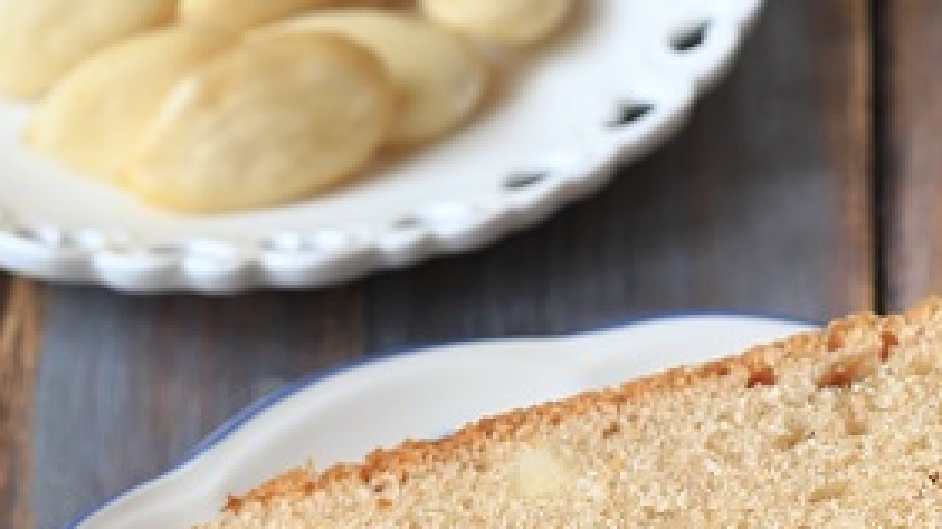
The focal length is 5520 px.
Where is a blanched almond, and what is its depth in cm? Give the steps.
Pixel: (263, 128)
Edges: (125, 179), (383, 78)
Apparent span = sqrt((383 - 125)^2 + (179 - 78)^2) = 277 px
True span: about 3.2 cm
Distance from the camera = focal length * true span / apparent span = 5520 * 3.2 / 277 = 63.8 cm
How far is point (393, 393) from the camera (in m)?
0.605
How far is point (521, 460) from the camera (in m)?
0.580
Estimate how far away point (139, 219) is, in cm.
63.5
